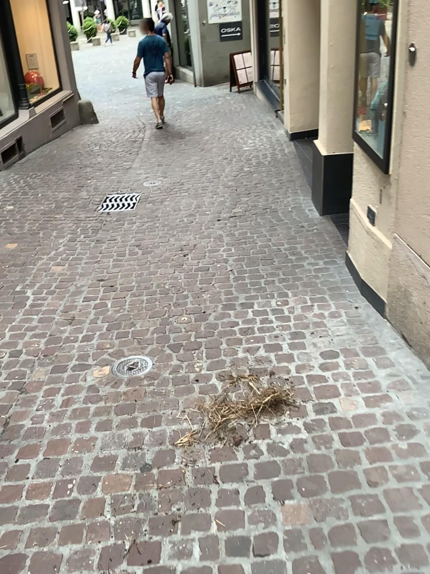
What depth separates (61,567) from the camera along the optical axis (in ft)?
5.96

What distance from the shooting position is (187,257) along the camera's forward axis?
417 centimetres

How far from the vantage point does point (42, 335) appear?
3.26 metres

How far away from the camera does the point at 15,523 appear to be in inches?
78.7

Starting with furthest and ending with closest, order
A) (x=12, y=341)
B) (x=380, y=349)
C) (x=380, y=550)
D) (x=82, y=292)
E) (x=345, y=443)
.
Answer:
(x=82, y=292) → (x=12, y=341) → (x=380, y=349) → (x=345, y=443) → (x=380, y=550)

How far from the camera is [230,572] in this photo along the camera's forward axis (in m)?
1.74

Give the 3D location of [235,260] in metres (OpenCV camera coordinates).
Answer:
(0.15, -0.19, 4.04)

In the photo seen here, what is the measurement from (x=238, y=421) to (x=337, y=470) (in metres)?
0.48

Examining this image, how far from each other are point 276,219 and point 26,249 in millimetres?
2033

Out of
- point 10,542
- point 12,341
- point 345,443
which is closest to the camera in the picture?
point 10,542

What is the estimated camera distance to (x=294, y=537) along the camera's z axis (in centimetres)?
184

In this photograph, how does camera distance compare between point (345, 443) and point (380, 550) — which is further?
point (345, 443)

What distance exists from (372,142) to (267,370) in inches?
54.5

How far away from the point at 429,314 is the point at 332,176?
2243mm

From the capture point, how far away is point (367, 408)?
7.83 ft

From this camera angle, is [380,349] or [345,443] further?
[380,349]

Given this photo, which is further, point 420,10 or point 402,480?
point 420,10

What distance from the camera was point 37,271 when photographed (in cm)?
413

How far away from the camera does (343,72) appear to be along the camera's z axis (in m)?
4.19

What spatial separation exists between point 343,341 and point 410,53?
136 centimetres

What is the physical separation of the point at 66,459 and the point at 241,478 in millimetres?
714

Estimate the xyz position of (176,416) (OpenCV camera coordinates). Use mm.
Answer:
(-165, 556, 2470)

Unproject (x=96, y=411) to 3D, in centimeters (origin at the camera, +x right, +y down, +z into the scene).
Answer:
(-53, 56, 256)
